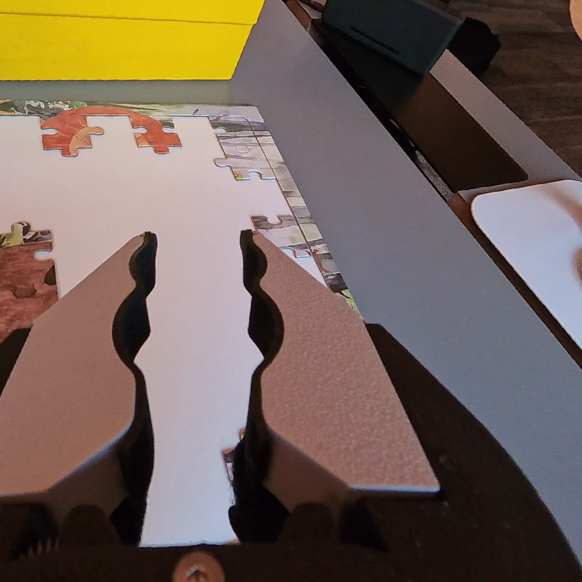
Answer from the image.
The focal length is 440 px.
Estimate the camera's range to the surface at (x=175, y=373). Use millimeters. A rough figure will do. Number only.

211

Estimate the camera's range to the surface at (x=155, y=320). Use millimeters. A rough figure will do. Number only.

221

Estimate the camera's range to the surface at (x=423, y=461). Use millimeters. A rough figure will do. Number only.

73

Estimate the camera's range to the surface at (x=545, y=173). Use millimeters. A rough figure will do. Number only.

451

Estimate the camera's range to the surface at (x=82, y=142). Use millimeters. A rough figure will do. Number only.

266

